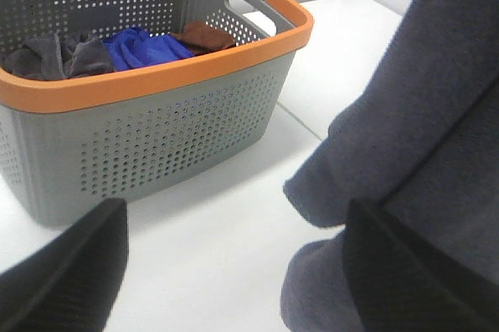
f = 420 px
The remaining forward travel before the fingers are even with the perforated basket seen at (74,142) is 23.8 centimeters.
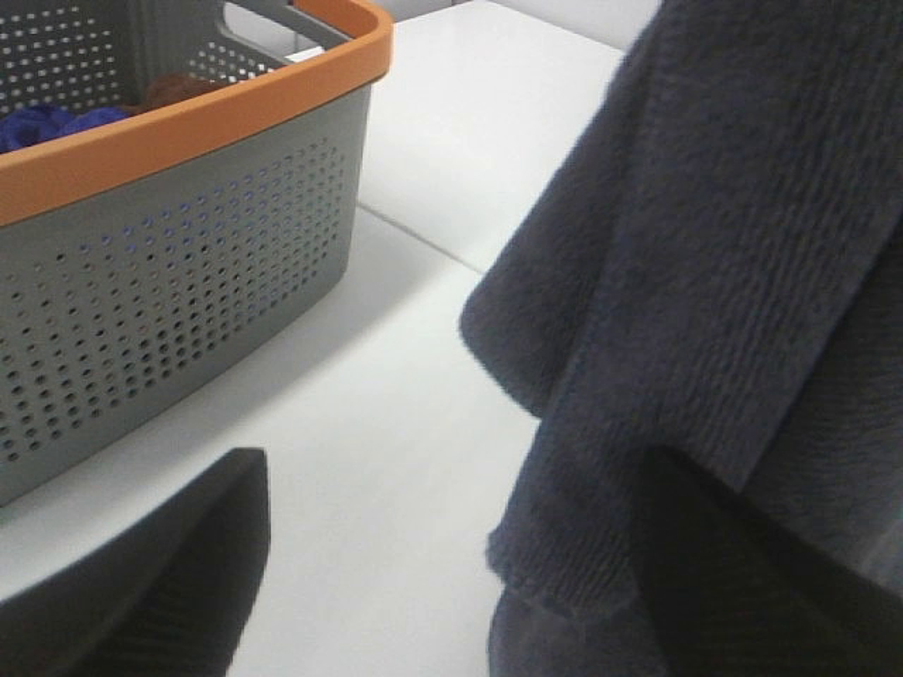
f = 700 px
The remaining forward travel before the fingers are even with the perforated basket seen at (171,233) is 24.3 centimeters.
